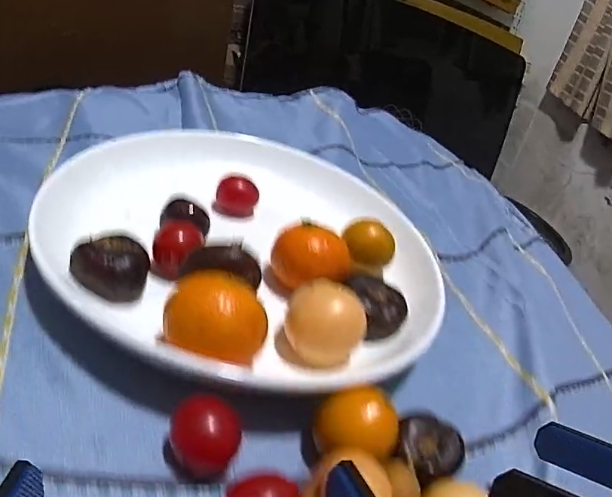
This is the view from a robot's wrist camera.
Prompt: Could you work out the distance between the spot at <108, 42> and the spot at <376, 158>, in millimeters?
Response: 883 millimeters

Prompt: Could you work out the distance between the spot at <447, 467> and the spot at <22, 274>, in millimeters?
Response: 252 millimeters

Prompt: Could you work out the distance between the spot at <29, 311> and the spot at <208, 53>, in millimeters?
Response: 1125 millimeters

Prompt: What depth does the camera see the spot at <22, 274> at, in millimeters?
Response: 233 millimeters

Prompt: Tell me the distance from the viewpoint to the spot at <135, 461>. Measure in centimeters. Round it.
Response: 17 centimeters

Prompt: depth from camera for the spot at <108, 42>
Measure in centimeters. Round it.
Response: 105 centimeters

